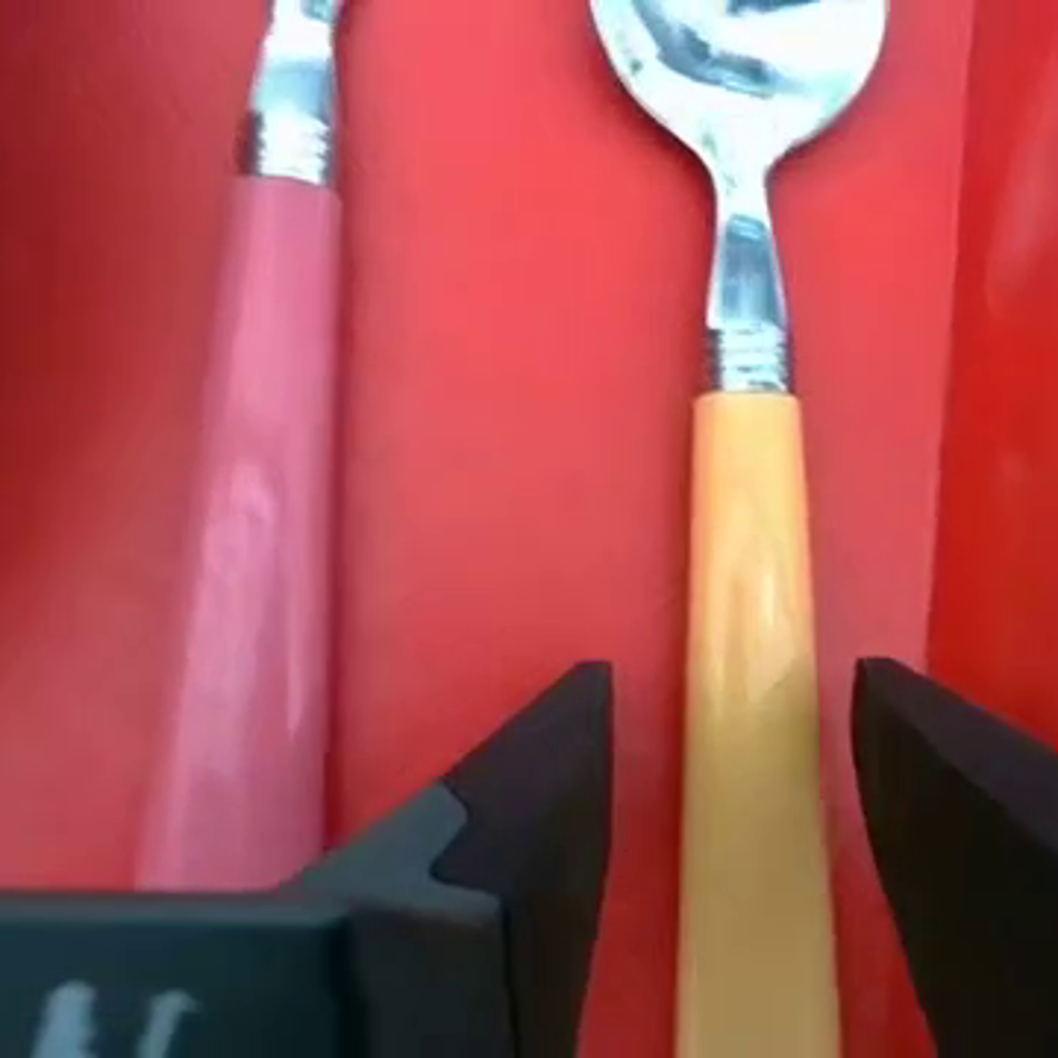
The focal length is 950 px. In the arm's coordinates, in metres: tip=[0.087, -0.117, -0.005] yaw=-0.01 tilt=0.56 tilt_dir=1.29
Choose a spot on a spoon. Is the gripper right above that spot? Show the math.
Spoon: at (739, 442)
Where the gripper would land: (728, 691)
Offset right in the picture ≈ 0.001 m
Offset up in the picture ≈ 0.029 m
Picture right, in the arm's axes = (cos(yaw), sin(yaw)) = (cos(-0.01), sin(-0.01)) = (1.000, -0.010)
Picture up, in the arm's axes = (-sin(yaw), cos(yaw)) = (0.010, 1.000)
Move = offset right × picture right + offset up × picture up = 0.001 × (1.000, -0.010) + 0.029 × (0.010, 1.000) = (0.001, 0.029) m
New position = tip + move = (0.087, -0.117) + (0.001, 0.029) = (0.088, -0.088) m
Distance to move = √(0.001² + 0.029²) = 0.029 m
Lined up (within 0.02 m)? 0.029 ≥ 0.02, so no
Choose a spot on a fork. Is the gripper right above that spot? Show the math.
Fork: at (251, 442)
Where the gripper would land: (728, 691)
Offset right in the picture ≈ -0.052 m
Offset up in the picture ≈ 0.026 m
Picture right, in the arm's axes = (cos(yaw), sin(yaw)) = (cos(-0.01), sin(-0.01)) = (1.000, -0.010)
Picture up, in the arm's axes = (-sin(yaw), cos(yaw)) = (0.010, 1.000)
Move = offset right × picture right + offset up × picture up = -0.052 × (1.000, -0.010) + 0.026 × (0.010, 1.000) = (-0.052, 0.027) m
New position = tip + move = (0.087, -0.117) + (-0.052, 0.027) = (0.035, -0.090) m
Distance to move = √((-0.052)² + 0.027²) = 0.059 m
Lined up (within 0.02 m)? 0.059 ≥ 0.02, so no
